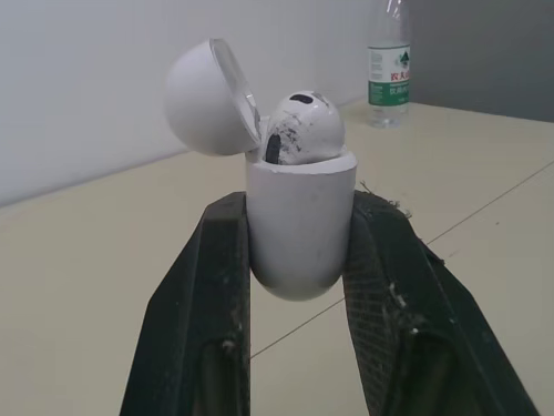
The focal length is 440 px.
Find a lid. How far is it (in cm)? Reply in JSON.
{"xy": [212, 115], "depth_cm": 7.3}
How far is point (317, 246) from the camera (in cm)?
7.9
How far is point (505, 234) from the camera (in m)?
0.38
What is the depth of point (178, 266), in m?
0.07
